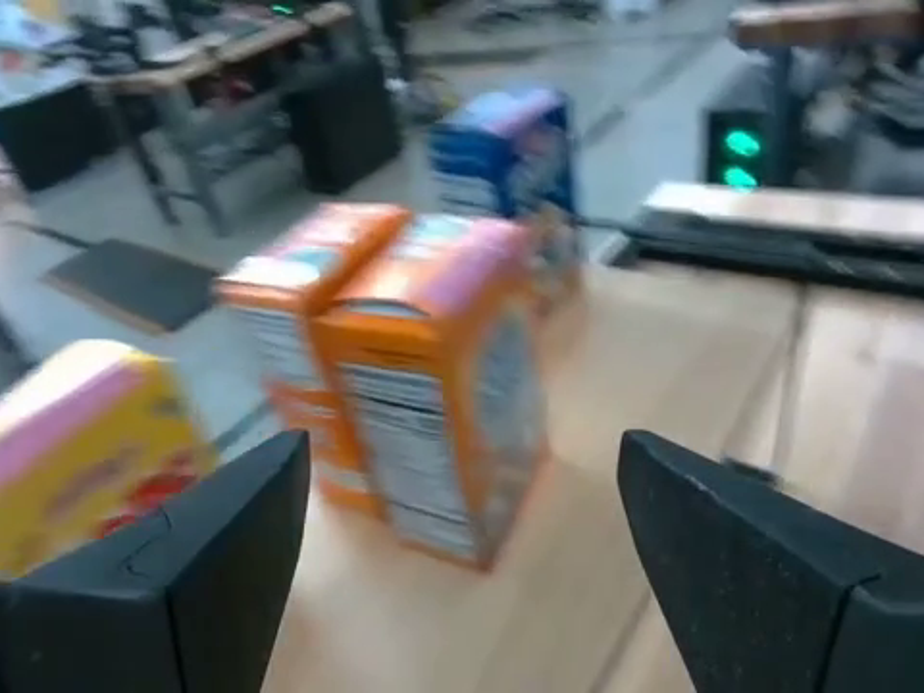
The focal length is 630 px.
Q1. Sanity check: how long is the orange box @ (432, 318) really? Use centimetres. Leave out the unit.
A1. 13.5

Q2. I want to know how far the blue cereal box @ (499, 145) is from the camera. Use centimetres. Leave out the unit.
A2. 29.8

